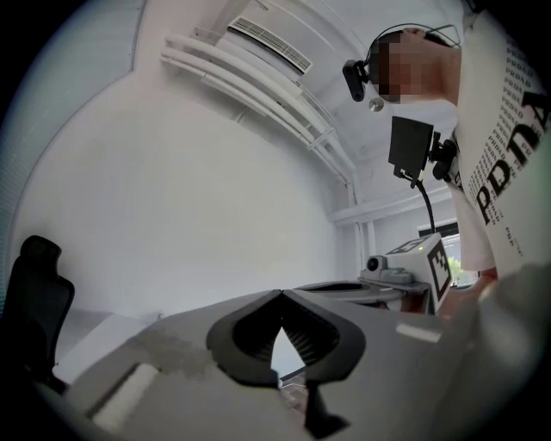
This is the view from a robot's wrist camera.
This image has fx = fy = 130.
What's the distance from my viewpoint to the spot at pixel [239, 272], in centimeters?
It's 94.4 centimeters away.
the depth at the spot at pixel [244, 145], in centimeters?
122.5 centimeters.
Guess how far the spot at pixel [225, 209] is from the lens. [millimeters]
I'd say 978 millimeters.
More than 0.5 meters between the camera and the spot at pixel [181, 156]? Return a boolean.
true
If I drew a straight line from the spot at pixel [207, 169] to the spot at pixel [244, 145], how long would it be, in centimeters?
51.7 centimeters or so.
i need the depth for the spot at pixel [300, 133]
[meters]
Depth: 1.408 meters.
